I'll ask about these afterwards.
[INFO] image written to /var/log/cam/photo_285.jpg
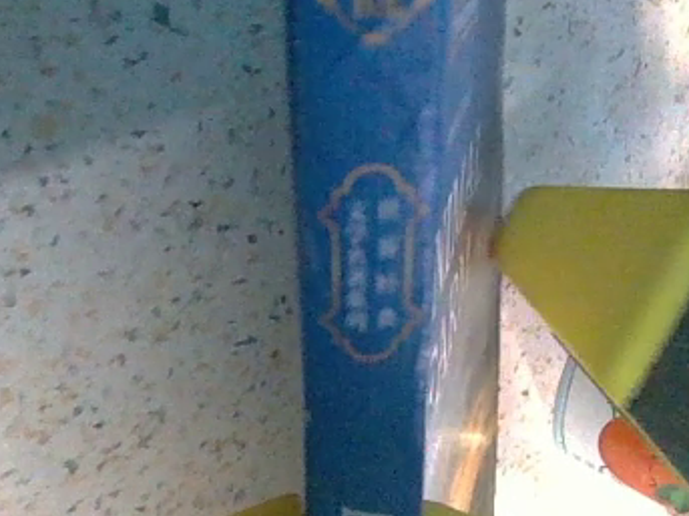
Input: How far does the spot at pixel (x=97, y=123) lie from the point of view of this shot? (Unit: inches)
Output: Its depth is about 5.1 inches.
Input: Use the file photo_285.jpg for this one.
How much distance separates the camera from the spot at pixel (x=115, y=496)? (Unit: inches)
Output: Around 6.0 inches.
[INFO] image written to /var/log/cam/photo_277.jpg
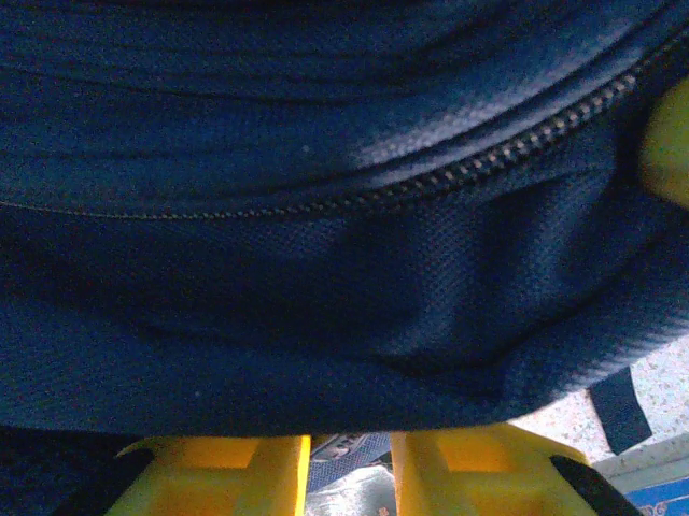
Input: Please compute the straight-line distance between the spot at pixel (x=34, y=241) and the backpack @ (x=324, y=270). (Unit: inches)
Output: I get 1.8 inches.
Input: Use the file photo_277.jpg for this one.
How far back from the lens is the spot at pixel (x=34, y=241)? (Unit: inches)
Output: 2.6 inches, roughly.
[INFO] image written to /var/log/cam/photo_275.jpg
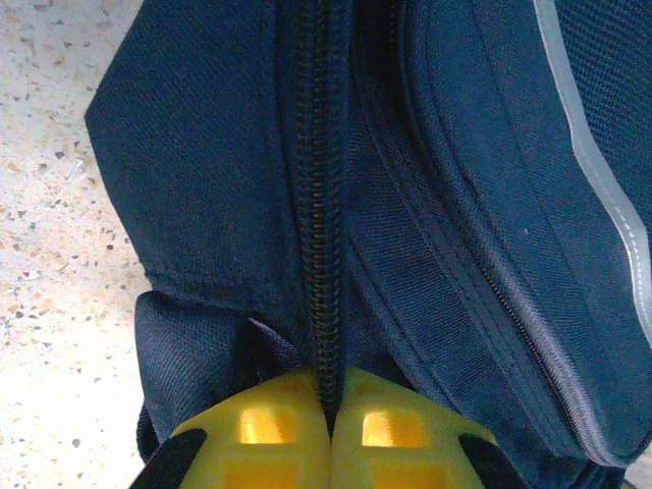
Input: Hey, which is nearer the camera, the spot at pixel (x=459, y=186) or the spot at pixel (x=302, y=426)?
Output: the spot at pixel (x=302, y=426)
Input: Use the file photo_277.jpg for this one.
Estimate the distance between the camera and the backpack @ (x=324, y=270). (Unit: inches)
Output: It's roughly 2.5 inches from the lens.
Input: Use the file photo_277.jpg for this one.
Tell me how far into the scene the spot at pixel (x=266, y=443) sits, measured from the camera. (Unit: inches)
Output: Roughly 2.7 inches from the viewpoint.
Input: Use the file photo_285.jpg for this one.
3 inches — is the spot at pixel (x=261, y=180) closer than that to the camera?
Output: no
